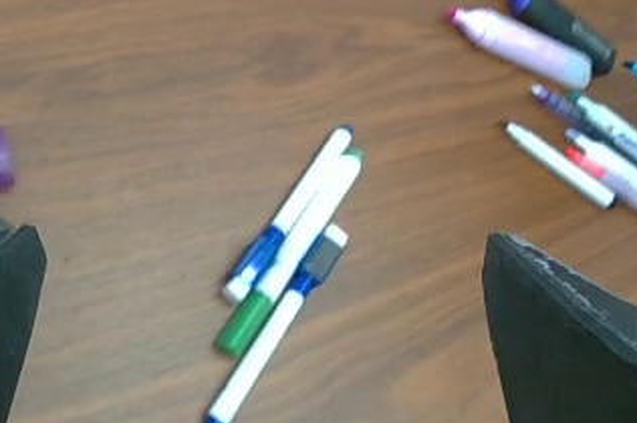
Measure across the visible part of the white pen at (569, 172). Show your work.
True size ≈ 8.0 cm
Edge pixels: (505, 124), (612, 204)
Size in pixels = √((612 − 505)² + (204 − 124)²) = 134 px
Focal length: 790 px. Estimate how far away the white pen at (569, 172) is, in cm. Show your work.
Depth = focal length × true size / size in pixels = 790 × 8.0 / 134 = 47.2 cm
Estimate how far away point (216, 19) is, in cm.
41.6
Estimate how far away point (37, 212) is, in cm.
34.2
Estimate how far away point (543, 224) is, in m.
0.450
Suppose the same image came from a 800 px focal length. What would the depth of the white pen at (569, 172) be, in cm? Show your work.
Depth = focal length × true size / size in pixels = 800 × 8.0 / 134 = 47.8 cm
